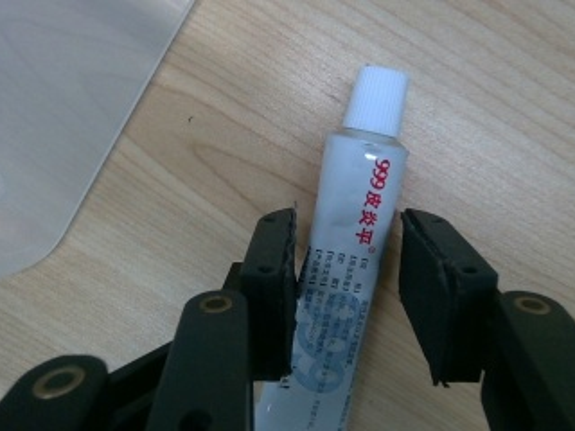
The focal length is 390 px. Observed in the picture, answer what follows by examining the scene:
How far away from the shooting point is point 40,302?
13.1 cm

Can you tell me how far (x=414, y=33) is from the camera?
0.109 metres

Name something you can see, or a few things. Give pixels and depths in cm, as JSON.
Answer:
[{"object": "white ointment tube", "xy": [360, 180], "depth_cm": 8.4}]

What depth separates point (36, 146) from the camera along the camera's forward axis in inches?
4.91

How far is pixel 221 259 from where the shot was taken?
0.403 ft

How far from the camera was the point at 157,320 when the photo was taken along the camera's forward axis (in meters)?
0.128

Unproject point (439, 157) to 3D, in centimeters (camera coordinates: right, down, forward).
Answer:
(4.5, -1.7, 11.2)

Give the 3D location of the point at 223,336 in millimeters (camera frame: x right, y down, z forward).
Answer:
(-10, 19, 61)

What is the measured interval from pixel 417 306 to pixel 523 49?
0.081 meters

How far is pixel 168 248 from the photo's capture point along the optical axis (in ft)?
0.408

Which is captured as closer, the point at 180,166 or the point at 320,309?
the point at 320,309

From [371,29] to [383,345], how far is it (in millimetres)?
95

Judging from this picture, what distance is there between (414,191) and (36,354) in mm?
132

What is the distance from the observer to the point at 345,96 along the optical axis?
0.370 ft

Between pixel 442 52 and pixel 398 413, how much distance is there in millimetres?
111

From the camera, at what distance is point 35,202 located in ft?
0.417

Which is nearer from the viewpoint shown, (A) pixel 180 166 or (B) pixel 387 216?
(B) pixel 387 216

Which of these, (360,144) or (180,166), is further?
(180,166)
